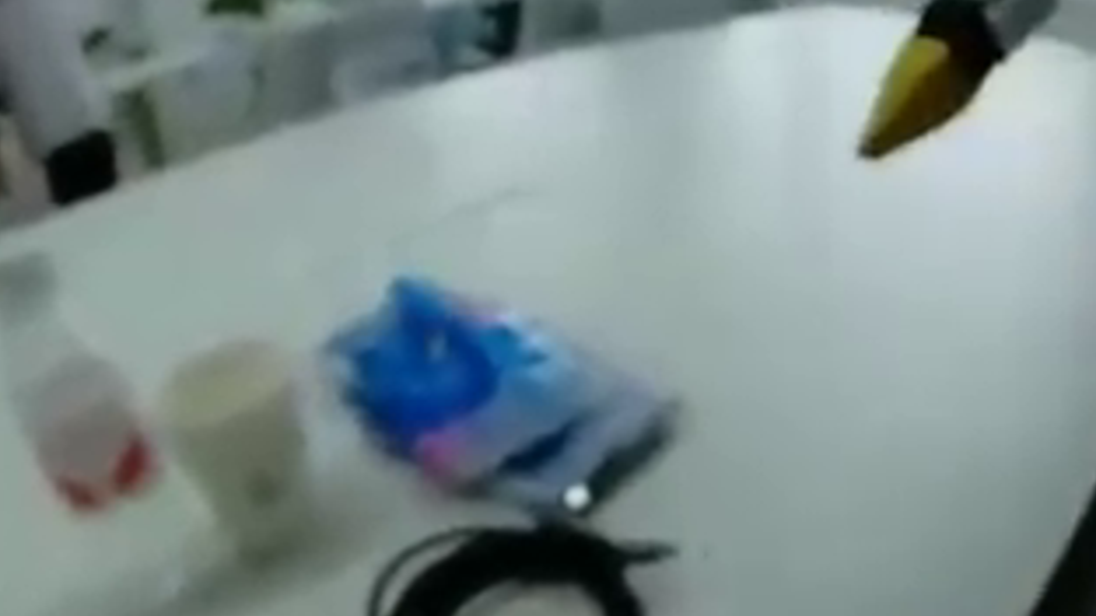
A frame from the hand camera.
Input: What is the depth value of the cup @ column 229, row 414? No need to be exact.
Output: Roughly 30 centimeters from the viewpoint.
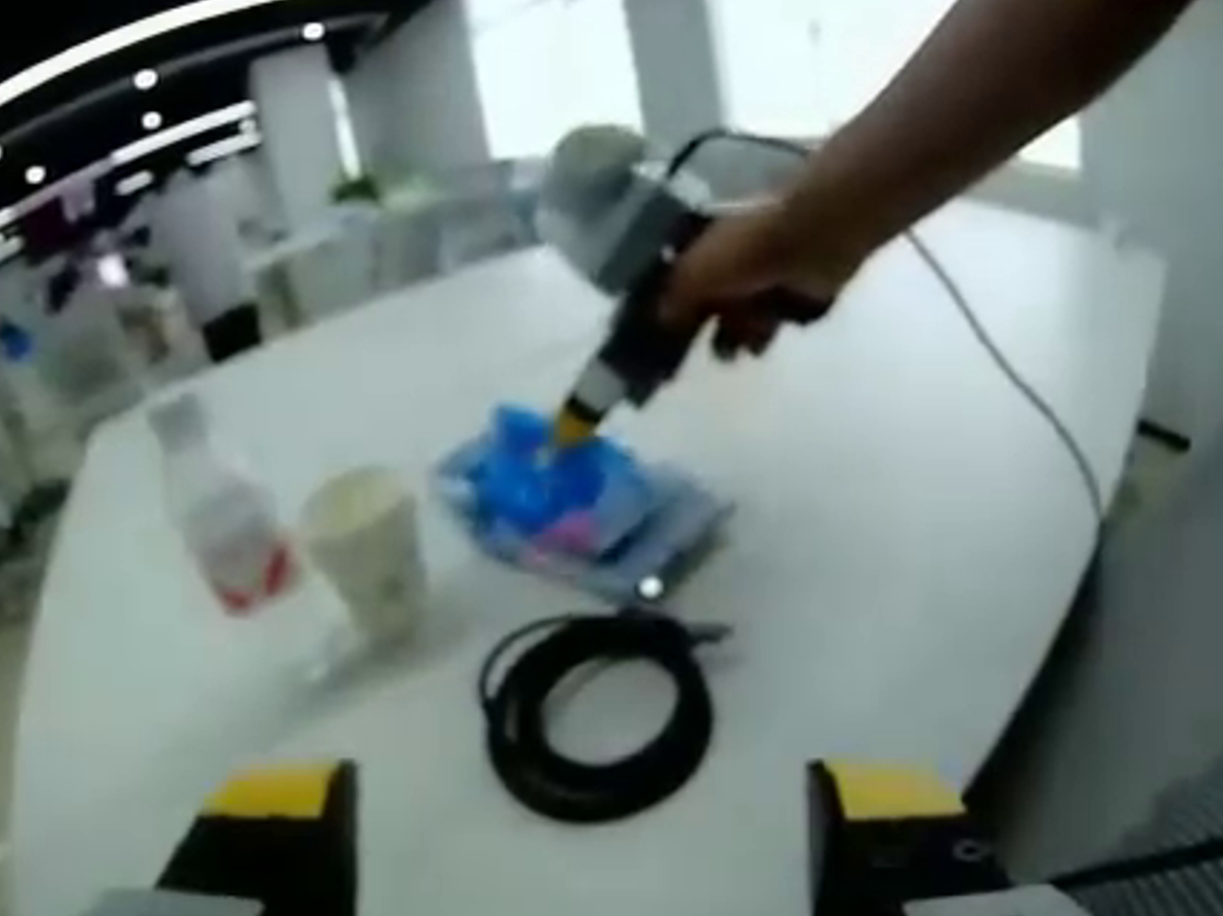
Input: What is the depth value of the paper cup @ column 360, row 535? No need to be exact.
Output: Roughly 29 centimeters from the viewpoint.
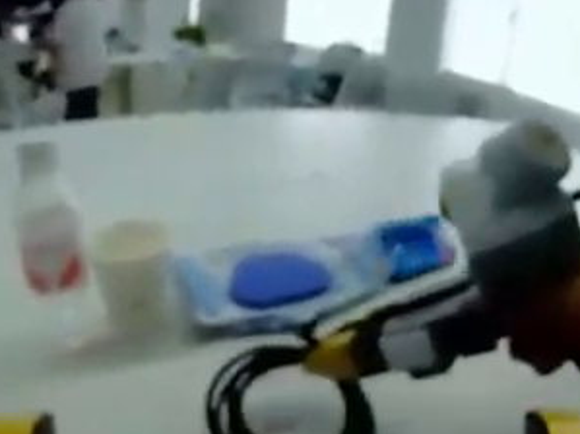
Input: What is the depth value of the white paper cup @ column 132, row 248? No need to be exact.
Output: Roughly 31 centimeters from the viewpoint.
